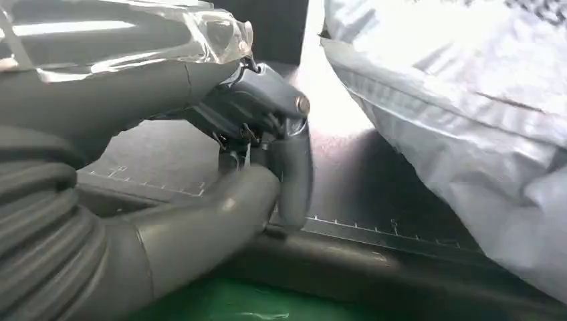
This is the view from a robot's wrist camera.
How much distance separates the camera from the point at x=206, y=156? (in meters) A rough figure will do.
0.18 meters.
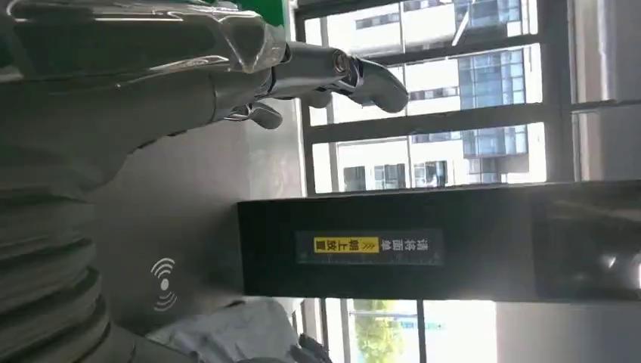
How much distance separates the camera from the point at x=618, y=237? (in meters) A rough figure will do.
0.42 meters.
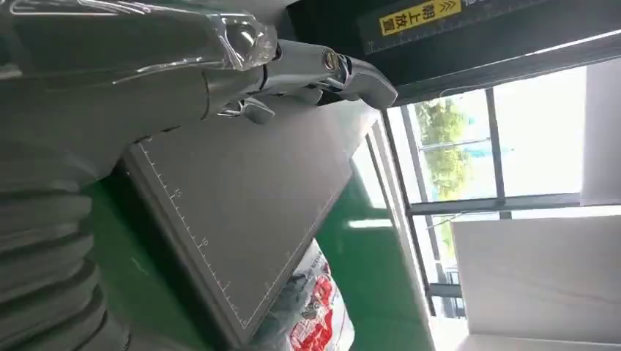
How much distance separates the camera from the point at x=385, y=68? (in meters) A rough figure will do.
0.46 meters.
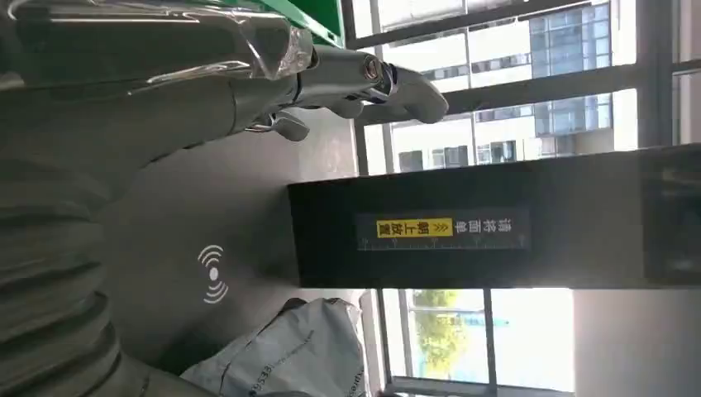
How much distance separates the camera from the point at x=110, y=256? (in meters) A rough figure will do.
0.28 meters.
